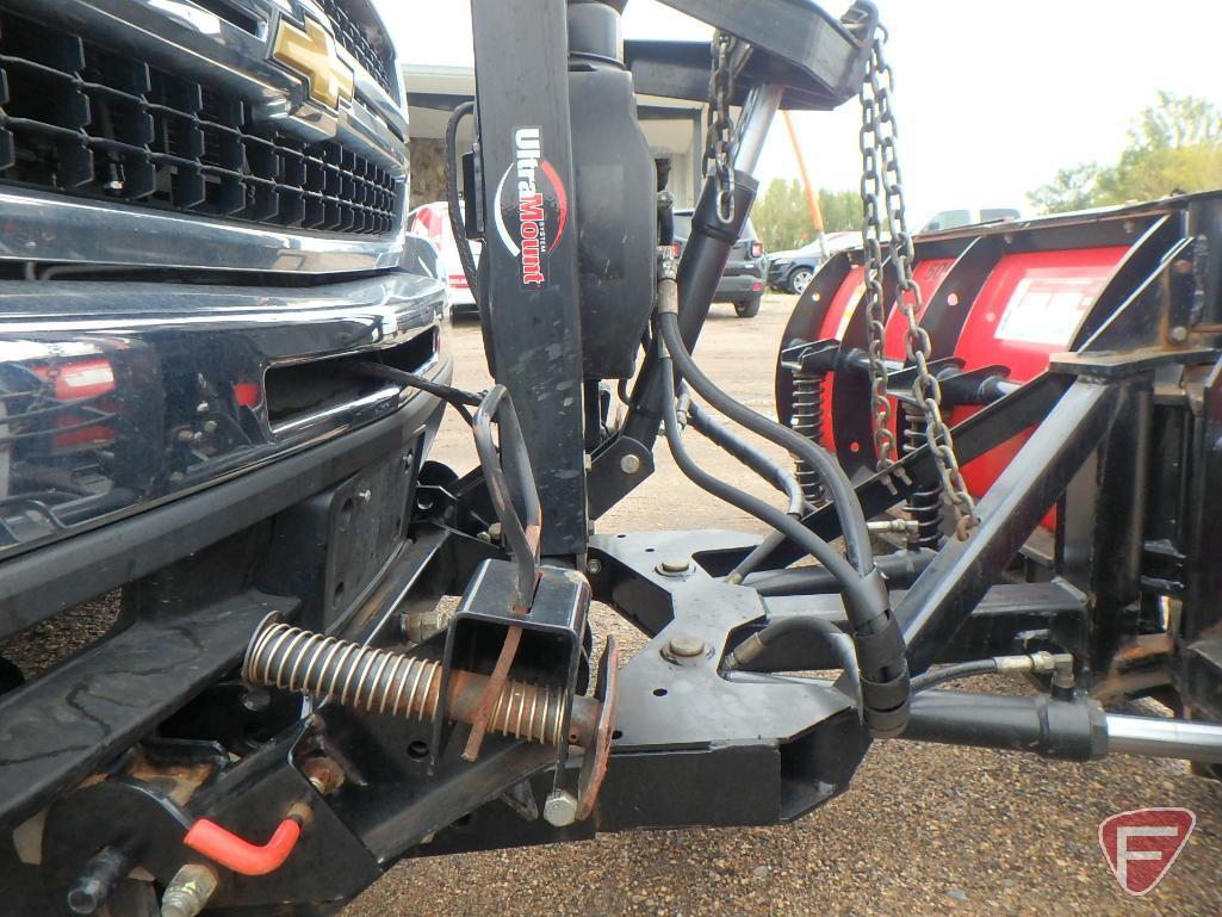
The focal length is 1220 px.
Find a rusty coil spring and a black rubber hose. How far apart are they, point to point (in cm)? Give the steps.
Rusty coil spring: at (394, 683), depth ≈ 78.6 cm
Black rubber hose: at (781, 439), depth ≈ 99.4 cm
Offset across the image ≈ 32.0 cm
Depth offset = 99.4 − 78.6 = 20.8 cm
Distance = √(offset across the image² + depth offset²) = √(32.0² + 20.8²) = 38.2 cm
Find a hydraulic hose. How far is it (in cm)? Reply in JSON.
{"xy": [851, 581], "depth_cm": 94.1}
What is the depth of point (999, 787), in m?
1.342
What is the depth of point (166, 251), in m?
0.801
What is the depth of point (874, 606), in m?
0.940
